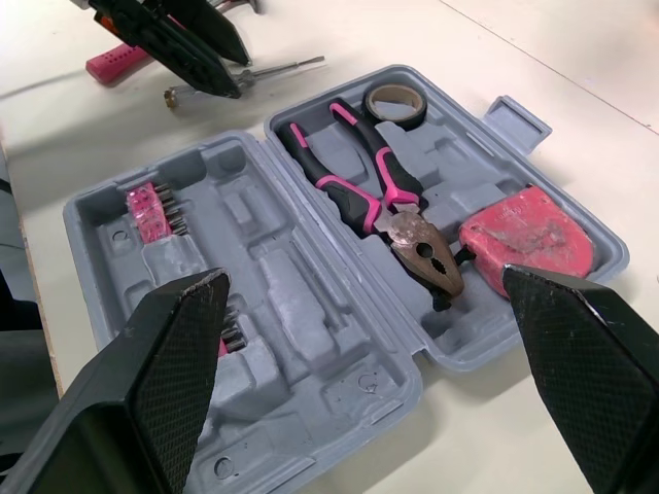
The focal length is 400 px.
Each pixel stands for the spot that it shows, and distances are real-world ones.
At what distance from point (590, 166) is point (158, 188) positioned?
272 mm

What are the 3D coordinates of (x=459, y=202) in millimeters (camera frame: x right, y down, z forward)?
(74, -27, 226)

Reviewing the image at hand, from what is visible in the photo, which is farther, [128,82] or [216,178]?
[128,82]

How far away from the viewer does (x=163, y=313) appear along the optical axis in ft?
0.232

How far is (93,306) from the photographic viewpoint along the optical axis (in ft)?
0.659

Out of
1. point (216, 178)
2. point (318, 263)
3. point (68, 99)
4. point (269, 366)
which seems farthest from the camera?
point (68, 99)

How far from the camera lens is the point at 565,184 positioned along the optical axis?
246 millimetres

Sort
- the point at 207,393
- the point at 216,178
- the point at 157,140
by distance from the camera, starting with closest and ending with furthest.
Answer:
the point at 207,393 → the point at 216,178 → the point at 157,140

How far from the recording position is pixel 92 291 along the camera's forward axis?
204mm

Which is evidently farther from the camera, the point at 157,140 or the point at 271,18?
the point at 271,18

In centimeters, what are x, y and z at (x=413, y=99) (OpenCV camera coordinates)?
(5.9, -10.6, 27.9)

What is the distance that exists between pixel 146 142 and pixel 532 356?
0.283 metres

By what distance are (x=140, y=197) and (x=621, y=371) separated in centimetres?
24.0

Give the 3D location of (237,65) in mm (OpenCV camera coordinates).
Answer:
(-74, -151, 324)

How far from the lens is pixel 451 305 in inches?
7.64

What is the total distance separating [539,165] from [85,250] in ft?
0.904

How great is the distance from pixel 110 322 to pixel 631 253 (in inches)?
10.87

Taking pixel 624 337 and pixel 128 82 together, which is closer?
pixel 624 337

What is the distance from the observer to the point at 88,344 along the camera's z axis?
20.5 cm

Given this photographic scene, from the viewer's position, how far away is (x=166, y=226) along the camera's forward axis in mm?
222

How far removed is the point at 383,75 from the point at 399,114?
0.111 feet

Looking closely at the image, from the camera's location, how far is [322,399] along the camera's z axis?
0.179 m

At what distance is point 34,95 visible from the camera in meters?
0.325
